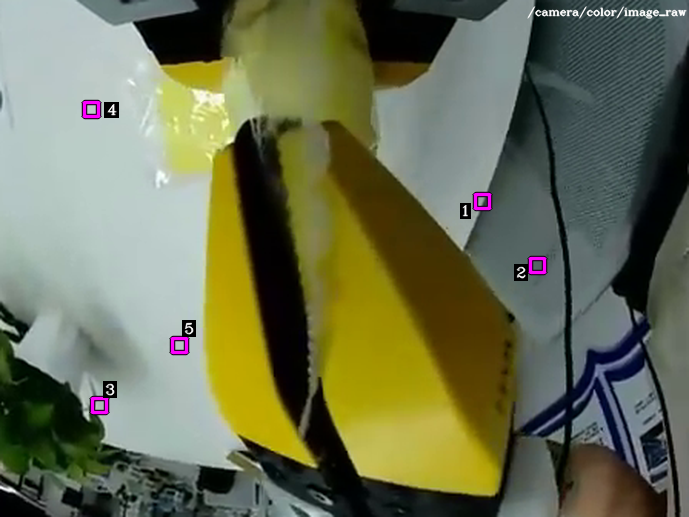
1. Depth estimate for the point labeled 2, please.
33.5 centimeters.
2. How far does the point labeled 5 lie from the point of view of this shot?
It's about 50.6 centimeters away.
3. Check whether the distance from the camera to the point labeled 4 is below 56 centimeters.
yes
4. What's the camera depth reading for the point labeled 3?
75.8 centimeters, roughly.
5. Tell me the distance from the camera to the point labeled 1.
Maybe 36.6 centimeters.
